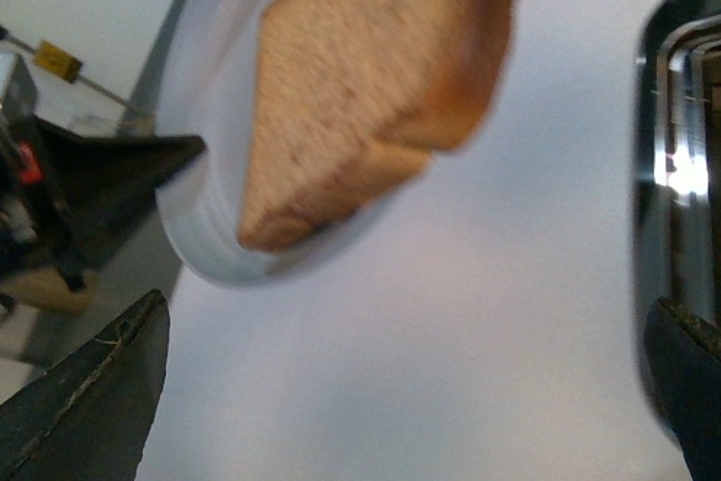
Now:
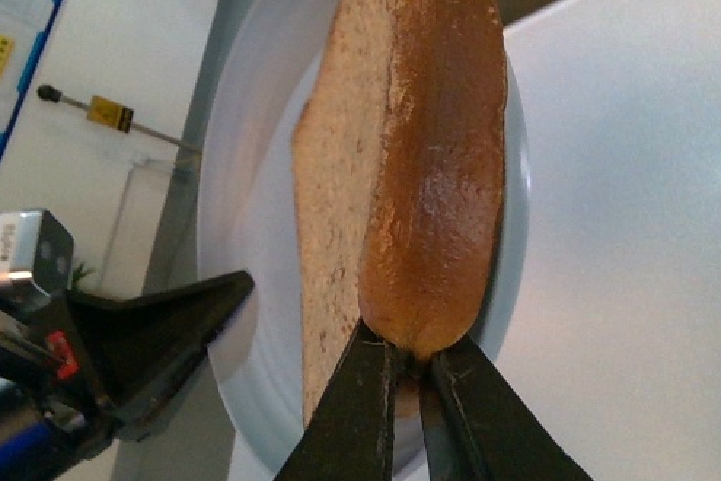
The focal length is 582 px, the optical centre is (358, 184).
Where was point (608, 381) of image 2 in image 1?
[507, 323]
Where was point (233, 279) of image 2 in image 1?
[189, 140]
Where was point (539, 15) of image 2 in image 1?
hidden
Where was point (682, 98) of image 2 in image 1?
[606, 84]
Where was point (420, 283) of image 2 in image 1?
moved
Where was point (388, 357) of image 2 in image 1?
on the gripper
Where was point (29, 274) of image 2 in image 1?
out of view
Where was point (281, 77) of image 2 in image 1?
out of view
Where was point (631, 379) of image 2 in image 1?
[527, 322]
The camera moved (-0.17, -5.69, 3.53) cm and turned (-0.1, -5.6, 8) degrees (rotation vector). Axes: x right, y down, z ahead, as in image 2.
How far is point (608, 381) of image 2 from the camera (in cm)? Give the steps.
Same point in image 1: (507, 323)
Lens distortion: small
Corrected for the turn = (507, 323) rotated by (0.1, 5.6, -8) degrees = (588, 300)
Shift in y = 300 − 381 = -81 px
Pixels from centre = 300 − 184 = 116 px
Depth = (focal length × move down − pixels from centre × move ahead) / shift = (582 × (-5.69) − 116 × 3.53) / (-81) = (-3311.58 − 409.48) / (-81) = -3721.06 / (-81) = 45.9 cm
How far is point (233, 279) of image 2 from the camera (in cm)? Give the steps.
Same point in image 1: (189, 140)
Lens distortion: small
Corrected for the turn = (189, 140) rotated by (0.1, 5.6, -8) degrees = (245, 160)
Shift in y = 160 − 279 = -119 px
Pixels from centre = 160 − 184 = -24 px
Depth = (focal length × move down − pixels from centre × move ahead) / shift = (582 × (-5.69) − (-24) × 3.53) / (-119) = (-3311.58 − (-84.72)) / (-119) = -3226.86 / (-119) = 27.1 cm
